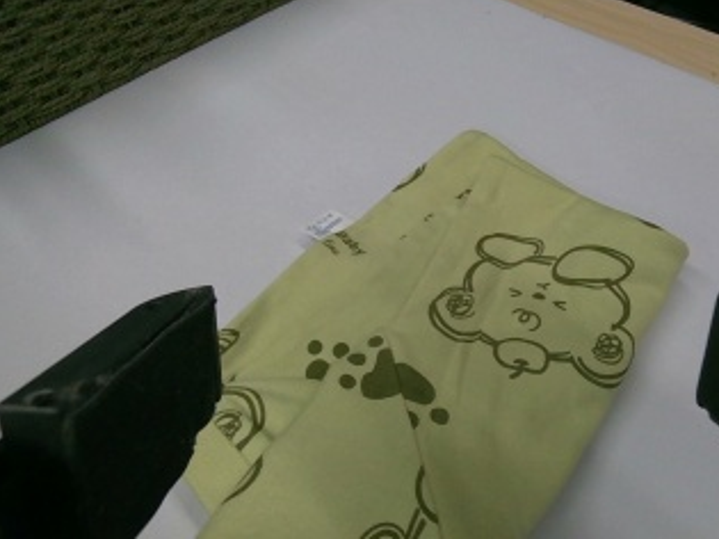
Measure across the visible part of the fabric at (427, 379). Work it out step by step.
Real size ~ 15.5 cm
Edge pixels: (264, 292), (576, 459)
Size in the image = sqrt((576 - 264)**2 + (459 - 292)**2) = 354 px
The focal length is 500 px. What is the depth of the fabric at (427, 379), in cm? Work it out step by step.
Depth = focal length * real size / size in the image = 500 * 15.5 / 354 = 21.9 cm
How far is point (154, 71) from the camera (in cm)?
38.1
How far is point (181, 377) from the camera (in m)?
0.072
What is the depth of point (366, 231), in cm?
26.5
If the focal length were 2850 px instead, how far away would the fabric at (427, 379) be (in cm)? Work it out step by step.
Depth = focal length * real size / size in the image = 2850 * 15.5 / 354 = 124.8 cm
